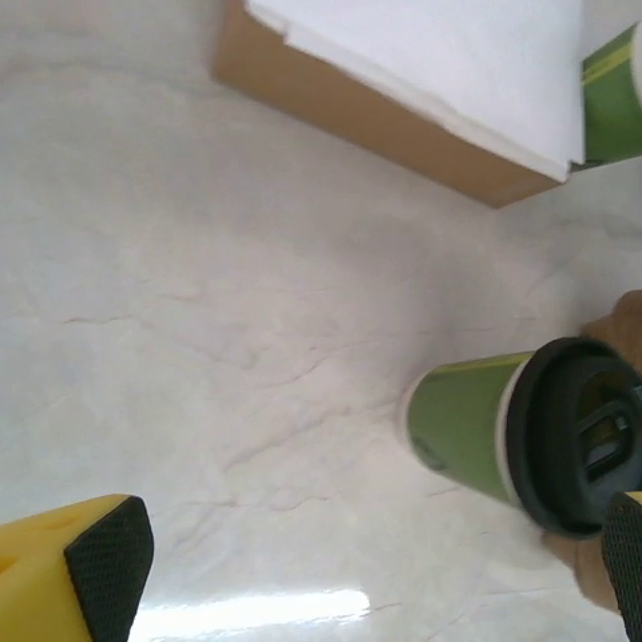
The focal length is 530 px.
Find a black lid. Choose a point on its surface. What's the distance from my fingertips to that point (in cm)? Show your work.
Where the fingertips would meet: pixel (376, 521), depth ~ 9.3 cm
Black lid: pixel (583, 431), depth ~ 21.3 cm
Forward = object depth - fingertip depth = 21.3 - 9.3 = 12.0 cm
Right of the fingertips ~ 8.5 cm
Down from the fingertips ~ 0.9 cm
Distance = sqrt(forward**2 + right**2 + down**2) = sqrt(12.0**2 + 8.5**2 + 0.9**2) = 14.7 cm
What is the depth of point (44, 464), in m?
0.220
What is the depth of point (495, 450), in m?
0.225
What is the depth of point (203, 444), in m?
0.254
